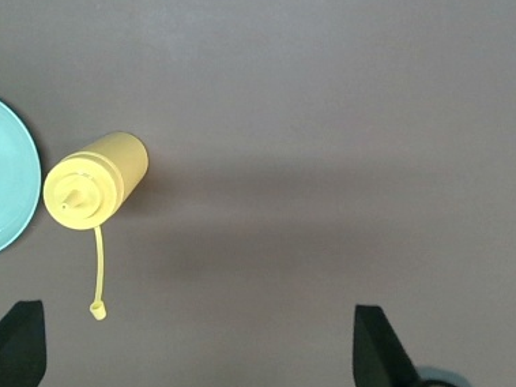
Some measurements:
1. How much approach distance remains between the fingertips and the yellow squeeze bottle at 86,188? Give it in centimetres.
~26.0 centimetres
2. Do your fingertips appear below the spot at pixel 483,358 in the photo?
no
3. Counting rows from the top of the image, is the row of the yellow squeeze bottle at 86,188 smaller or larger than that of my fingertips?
smaller
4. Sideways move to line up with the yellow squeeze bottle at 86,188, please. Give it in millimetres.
109 millimetres to the left
